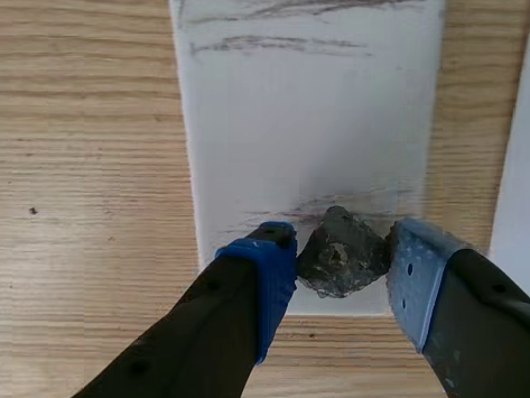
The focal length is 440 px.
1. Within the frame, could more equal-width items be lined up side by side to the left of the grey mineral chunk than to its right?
yes
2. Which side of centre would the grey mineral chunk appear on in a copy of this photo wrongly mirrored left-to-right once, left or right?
left
